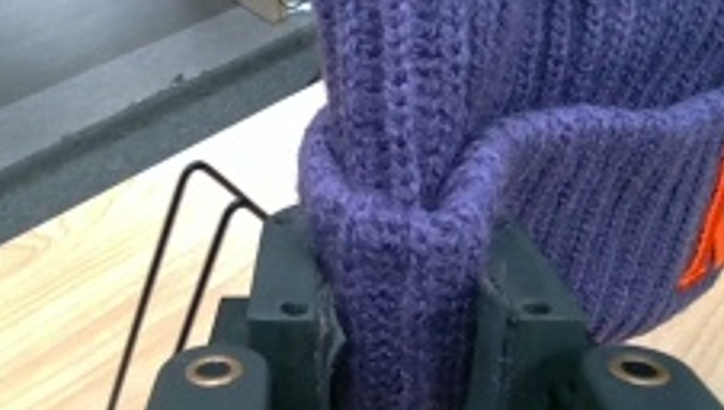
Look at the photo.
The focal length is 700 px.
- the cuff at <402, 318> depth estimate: 8.3 cm
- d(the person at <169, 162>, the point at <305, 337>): Not in the image
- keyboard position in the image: Not in view
